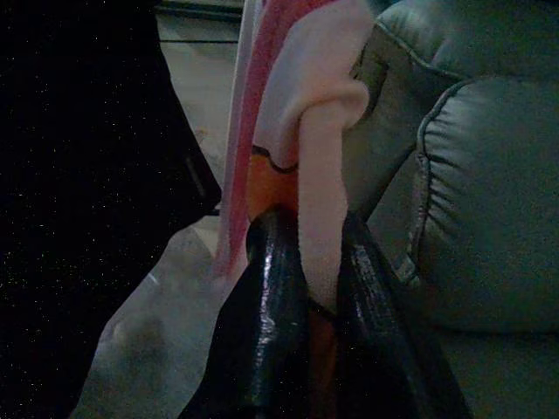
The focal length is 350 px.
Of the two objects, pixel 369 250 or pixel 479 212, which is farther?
pixel 479 212

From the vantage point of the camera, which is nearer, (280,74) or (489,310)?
(280,74)

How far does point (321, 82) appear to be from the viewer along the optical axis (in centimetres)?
7.0

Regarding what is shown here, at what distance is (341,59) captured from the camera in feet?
0.236

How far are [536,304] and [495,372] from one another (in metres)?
0.074

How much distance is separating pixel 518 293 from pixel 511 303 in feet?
0.035

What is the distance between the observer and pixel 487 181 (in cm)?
29.6

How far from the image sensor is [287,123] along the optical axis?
74 millimetres

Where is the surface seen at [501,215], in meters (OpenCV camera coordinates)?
(0.183, 0.008, 0.289)

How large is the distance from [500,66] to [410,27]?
129 millimetres

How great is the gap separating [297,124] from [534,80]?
0.374m

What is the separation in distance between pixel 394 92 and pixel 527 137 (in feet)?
0.644

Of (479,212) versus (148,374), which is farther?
(148,374)

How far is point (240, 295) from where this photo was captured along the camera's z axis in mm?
61

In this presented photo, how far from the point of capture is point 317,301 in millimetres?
67

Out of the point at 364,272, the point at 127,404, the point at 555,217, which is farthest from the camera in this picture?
the point at 127,404

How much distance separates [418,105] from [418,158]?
103mm

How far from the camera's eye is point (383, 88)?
0.496 m

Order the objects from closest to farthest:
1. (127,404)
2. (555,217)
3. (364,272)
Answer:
(364,272) < (555,217) < (127,404)

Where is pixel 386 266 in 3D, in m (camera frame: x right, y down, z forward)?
(0.020, 0.011, 0.065)

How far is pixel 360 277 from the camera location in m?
0.063

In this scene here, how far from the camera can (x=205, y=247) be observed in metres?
0.805

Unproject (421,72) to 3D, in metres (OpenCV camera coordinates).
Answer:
(0.163, -0.153, 0.403)
